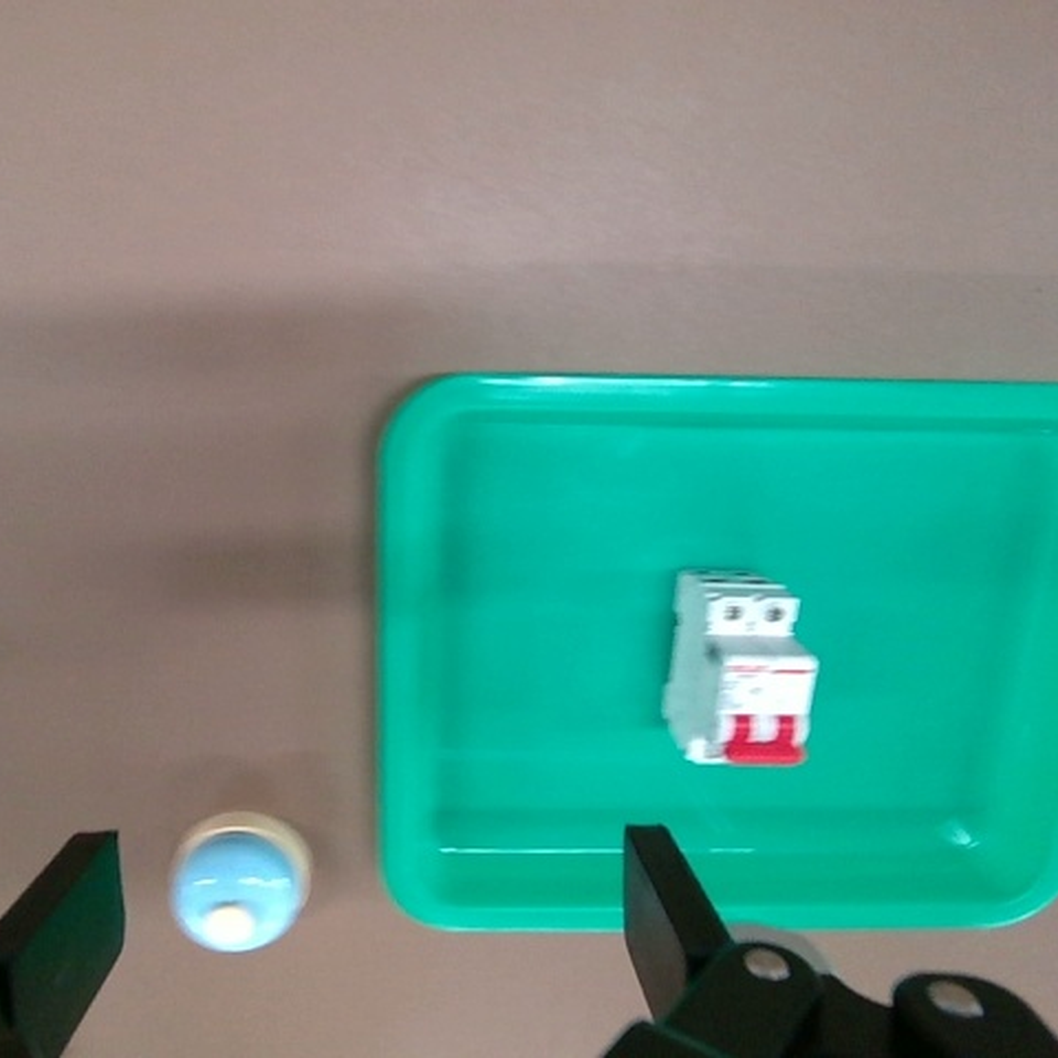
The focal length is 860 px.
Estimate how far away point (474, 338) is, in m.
0.358
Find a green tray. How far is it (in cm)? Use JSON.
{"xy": [424, 662], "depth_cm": 38.4}
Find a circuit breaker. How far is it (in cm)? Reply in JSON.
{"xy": [739, 666], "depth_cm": 33.3}
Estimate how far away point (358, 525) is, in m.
0.379
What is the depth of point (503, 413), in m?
0.354
